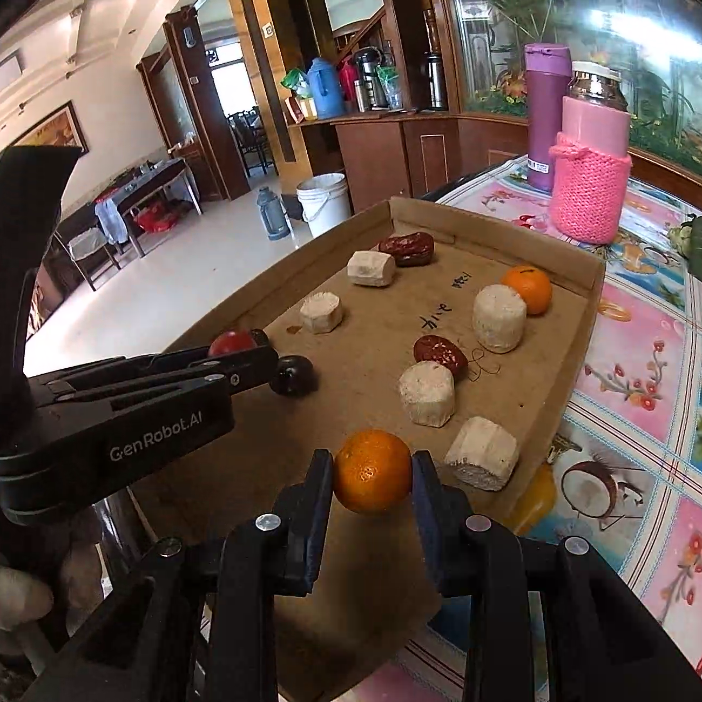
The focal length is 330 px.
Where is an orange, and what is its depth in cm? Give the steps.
Pixel: (374, 464)
Edge pixels: (372, 429), (372, 513)
Size in the image = 513 - 429 = 84 px
Actual size ≈ 3.0 cm
Depth = focal length · actual size / size in the image = 330 · 3.0 / 84 = 11.8 cm
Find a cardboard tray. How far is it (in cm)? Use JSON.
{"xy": [374, 595], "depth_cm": 12.0}
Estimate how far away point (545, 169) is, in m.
0.338
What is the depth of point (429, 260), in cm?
25.6
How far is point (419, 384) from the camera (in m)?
0.160
